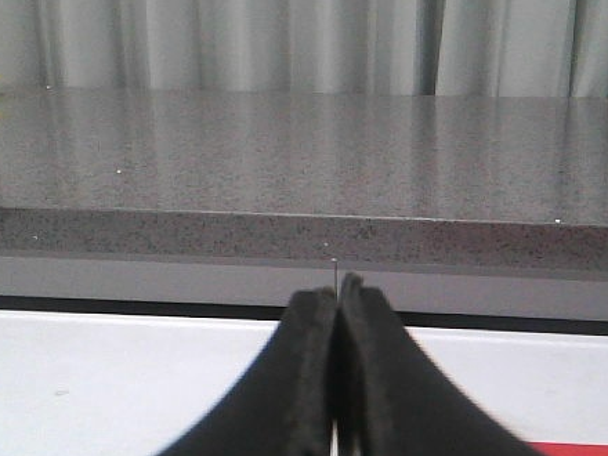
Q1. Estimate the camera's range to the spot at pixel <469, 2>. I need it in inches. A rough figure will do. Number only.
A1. 43

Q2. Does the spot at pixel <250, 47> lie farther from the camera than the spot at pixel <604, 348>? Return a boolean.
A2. True

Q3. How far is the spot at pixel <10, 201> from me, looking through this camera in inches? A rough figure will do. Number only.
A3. 24

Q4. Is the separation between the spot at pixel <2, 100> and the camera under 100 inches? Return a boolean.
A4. True

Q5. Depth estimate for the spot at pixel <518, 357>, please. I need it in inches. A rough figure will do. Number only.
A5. 21

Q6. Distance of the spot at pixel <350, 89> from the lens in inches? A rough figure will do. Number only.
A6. 46

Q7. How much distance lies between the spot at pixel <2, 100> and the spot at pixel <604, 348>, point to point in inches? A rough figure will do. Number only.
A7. 38

